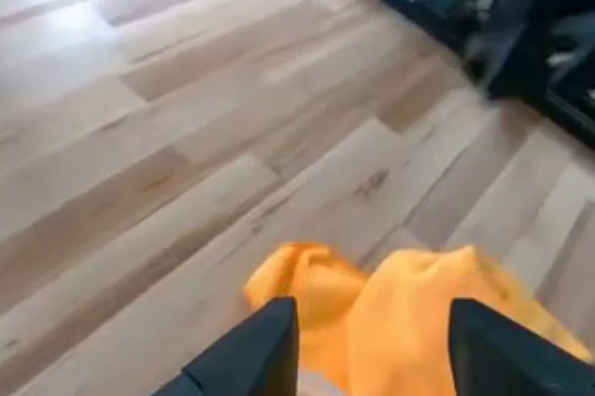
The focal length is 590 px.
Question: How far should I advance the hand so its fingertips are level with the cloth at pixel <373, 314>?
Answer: 10.5 inches

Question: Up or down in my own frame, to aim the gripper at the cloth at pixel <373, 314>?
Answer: down

